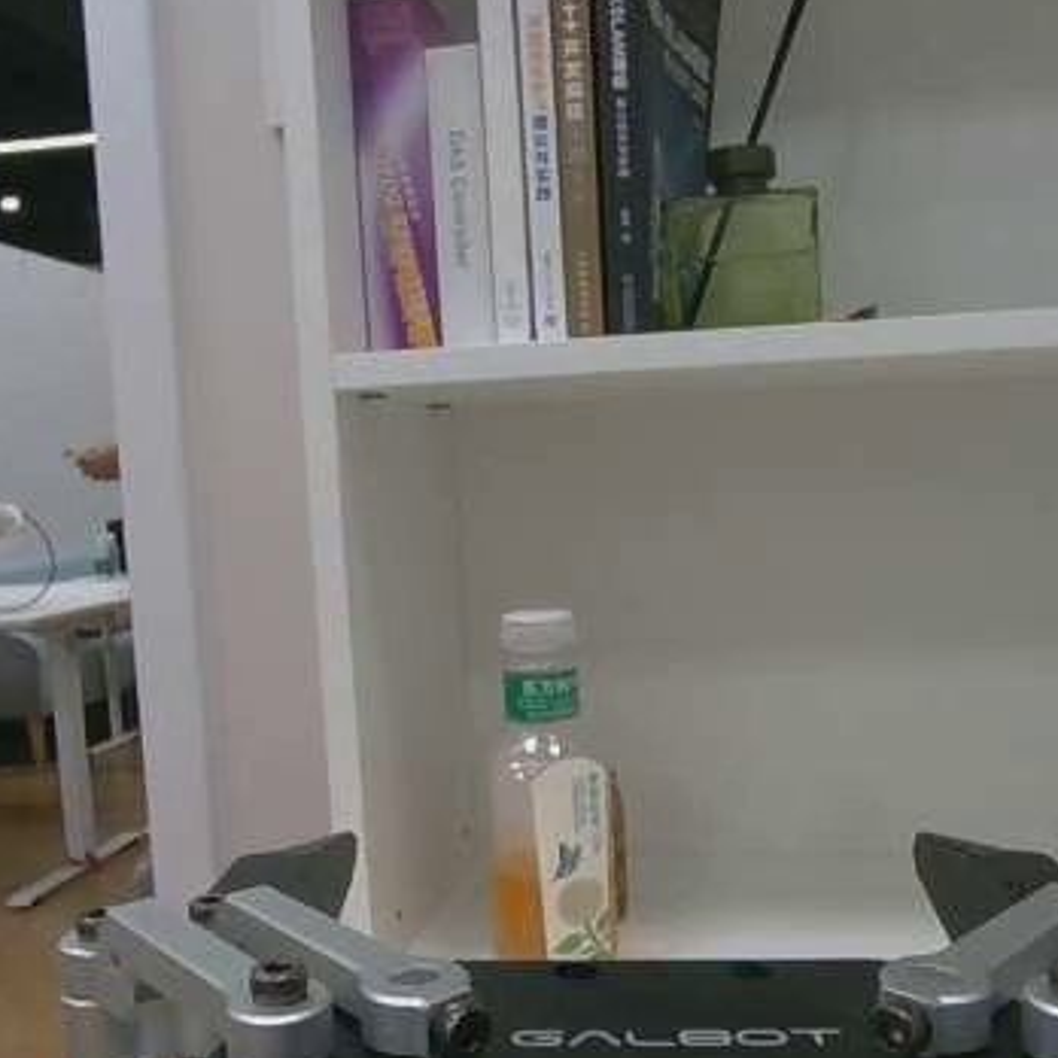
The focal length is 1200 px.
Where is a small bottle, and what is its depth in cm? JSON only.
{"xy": [554, 801], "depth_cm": 63.3}
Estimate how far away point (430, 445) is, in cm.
80.0
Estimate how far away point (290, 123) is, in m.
0.610
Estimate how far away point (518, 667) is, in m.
0.644
